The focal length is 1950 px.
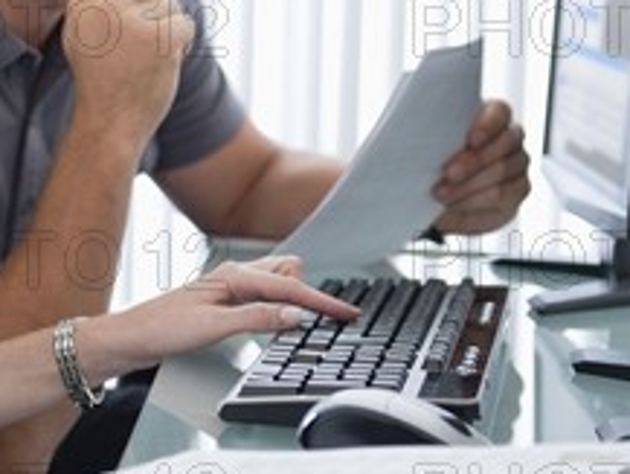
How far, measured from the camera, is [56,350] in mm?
1495

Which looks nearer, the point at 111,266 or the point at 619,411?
the point at 619,411

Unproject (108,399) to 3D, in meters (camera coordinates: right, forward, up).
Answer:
(-0.21, 2.01, -0.17)

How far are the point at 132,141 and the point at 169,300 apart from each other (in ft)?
1.29

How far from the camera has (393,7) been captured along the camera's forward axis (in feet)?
11.7

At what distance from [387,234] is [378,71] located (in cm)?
156

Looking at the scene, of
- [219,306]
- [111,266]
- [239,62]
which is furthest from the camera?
[239,62]

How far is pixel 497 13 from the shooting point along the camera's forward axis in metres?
3.57

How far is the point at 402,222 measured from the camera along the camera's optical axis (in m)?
2.09

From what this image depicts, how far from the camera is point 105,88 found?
1.83 metres

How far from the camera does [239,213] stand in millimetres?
2344

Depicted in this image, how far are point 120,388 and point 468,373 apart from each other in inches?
25.9

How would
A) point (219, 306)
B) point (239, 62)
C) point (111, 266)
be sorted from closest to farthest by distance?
1. point (219, 306)
2. point (111, 266)
3. point (239, 62)

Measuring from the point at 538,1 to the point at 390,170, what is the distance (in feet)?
5.40

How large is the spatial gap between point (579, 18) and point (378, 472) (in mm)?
1276

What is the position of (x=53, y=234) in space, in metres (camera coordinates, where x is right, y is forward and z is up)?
(-0.24, 1.77, 0.00)

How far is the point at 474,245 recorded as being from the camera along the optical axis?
8.01ft

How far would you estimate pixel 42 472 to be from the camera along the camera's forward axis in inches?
68.0

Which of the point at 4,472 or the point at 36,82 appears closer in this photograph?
the point at 4,472

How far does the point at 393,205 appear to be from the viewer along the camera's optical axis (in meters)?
2.05

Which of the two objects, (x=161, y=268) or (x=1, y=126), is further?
(x=161, y=268)

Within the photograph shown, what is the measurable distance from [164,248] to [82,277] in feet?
6.33

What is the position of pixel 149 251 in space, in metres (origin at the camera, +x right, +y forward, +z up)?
(-0.31, 3.61, -0.03)
